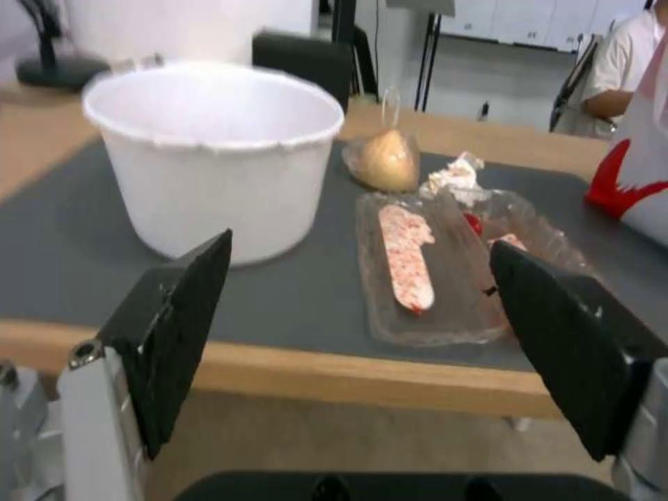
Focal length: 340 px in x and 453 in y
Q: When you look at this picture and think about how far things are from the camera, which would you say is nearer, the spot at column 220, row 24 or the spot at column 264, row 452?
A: the spot at column 220, row 24
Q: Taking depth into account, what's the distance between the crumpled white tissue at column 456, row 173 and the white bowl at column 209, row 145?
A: 34.7 cm
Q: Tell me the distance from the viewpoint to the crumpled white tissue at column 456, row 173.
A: 46.4 cm
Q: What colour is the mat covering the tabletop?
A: The mat is dark grey.
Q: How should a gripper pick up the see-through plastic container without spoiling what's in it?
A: Grip its edge gently and keep it level, so the thin plastic isn't crushed and nothing slides out.
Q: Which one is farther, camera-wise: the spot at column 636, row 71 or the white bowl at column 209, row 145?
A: the spot at column 636, row 71
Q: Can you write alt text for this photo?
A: A gripper's two dark fingers reach toward a table holding a large round tub, an open clear plastic container and a few other items.
